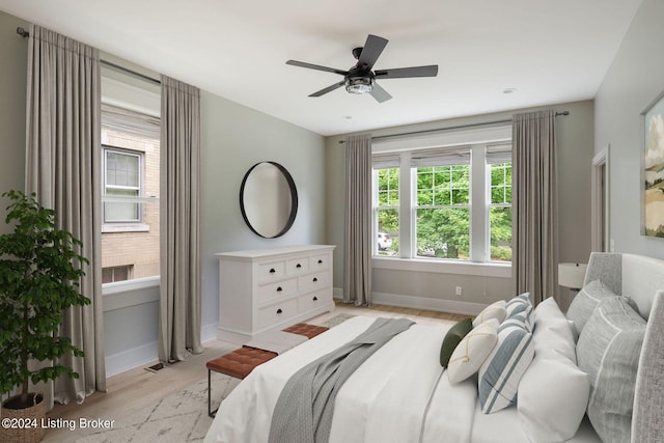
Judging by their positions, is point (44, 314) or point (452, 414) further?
point (44, 314)

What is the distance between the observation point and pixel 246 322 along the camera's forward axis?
12.5ft

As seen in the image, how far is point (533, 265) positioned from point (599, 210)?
92 cm

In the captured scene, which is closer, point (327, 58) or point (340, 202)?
point (327, 58)

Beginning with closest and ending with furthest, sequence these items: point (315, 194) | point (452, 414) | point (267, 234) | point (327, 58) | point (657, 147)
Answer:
point (452, 414), point (657, 147), point (327, 58), point (267, 234), point (315, 194)

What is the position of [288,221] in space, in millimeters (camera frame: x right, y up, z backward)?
(-626, 0, -5184)

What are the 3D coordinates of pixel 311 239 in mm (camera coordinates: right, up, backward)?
(-326, -284, -5750)

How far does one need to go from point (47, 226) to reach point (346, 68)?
8.83 ft

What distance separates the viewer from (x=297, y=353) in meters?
2.03

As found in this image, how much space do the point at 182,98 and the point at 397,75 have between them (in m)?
2.19

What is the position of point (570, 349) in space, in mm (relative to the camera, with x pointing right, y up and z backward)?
(1045, -560, -1565)

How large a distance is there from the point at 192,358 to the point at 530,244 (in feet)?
13.3

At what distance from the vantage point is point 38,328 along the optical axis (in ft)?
7.00

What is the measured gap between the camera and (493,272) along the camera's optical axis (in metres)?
4.80

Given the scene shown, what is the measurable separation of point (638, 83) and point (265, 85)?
3093 millimetres

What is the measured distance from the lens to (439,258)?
5316 mm

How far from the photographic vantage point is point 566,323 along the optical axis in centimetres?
183

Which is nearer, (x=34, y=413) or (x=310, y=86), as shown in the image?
(x=34, y=413)

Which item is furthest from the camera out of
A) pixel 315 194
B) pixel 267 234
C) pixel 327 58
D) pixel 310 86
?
pixel 315 194

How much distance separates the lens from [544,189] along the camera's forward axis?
4312mm

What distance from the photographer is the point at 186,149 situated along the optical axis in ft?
11.8

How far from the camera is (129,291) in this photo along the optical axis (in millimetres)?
3219

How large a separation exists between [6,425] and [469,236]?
5.00 meters
